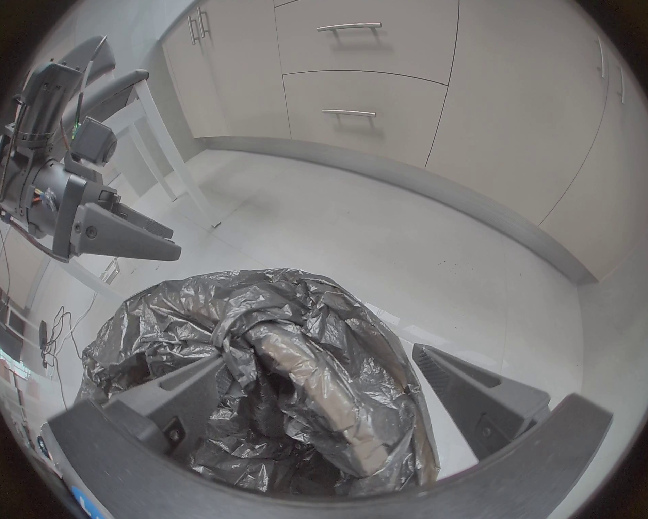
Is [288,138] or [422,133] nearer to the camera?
[422,133]

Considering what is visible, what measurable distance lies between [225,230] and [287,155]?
44.3 centimetres

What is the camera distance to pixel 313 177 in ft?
1.927

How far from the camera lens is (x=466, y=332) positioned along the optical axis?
28.2 centimetres

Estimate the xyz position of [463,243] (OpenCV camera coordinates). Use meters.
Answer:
(0.381, -0.043, 0.403)

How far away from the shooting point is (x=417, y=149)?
0.382 meters

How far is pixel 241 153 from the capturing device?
0.779 meters

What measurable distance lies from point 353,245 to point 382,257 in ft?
0.241

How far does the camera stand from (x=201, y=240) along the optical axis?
1.475 feet

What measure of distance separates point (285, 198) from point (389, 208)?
316 mm

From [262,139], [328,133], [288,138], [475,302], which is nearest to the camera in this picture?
[475,302]

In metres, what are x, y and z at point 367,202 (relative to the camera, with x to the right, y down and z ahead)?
(0.127, -0.167, 0.500)

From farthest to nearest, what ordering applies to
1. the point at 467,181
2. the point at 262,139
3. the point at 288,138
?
the point at 262,139
the point at 288,138
the point at 467,181

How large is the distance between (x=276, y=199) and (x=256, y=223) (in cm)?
11.3

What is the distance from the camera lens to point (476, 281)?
13.39 inches

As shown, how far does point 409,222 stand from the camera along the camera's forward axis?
1.471 ft

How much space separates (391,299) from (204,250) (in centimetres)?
48.4

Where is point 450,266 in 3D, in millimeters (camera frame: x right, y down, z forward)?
(303, 18, 367)

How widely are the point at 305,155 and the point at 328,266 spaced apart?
50.6cm

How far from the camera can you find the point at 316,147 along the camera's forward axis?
22.83 inches

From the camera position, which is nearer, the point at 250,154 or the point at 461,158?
the point at 461,158

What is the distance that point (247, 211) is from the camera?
0.504m
